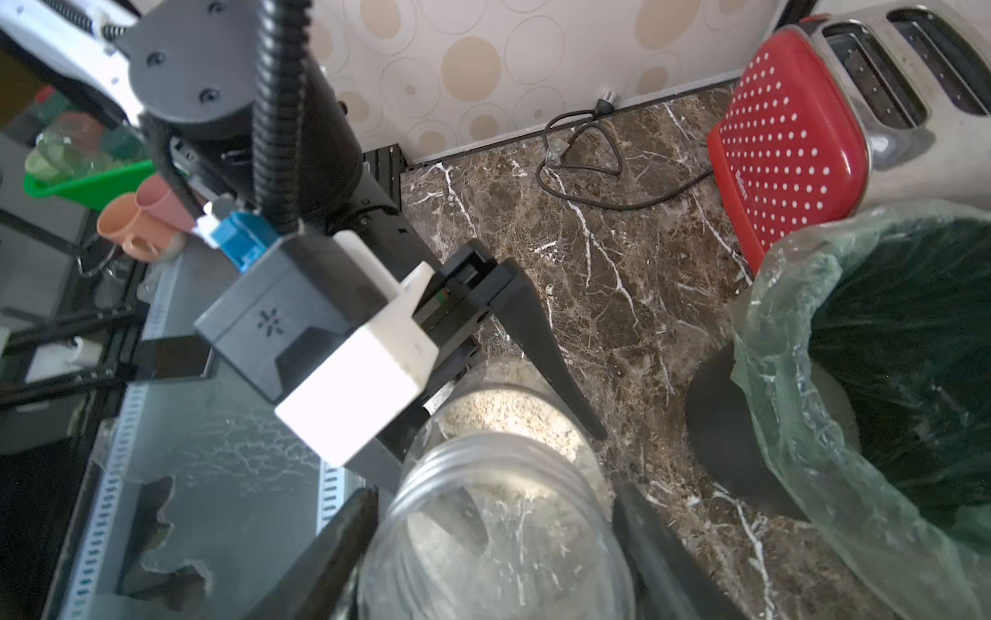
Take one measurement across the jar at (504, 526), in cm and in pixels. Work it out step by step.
True size ≈ 6.0 cm
Opposite edges: (380, 526), (609, 526)
Size in pixels = 609 − 380 = 229 px
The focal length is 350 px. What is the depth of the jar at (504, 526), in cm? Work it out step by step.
Distance from the camera = focal length × true size / size in pixels = 350 × 6.0 / 229 = 9.2 cm
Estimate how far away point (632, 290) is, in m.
0.505
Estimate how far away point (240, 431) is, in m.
0.527
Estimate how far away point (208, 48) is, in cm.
11.8
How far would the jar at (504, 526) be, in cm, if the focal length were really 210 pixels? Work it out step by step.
Distance from the camera = focal length × true size / size in pixels = 210 × 6.0 / 229 = 5.5 cm
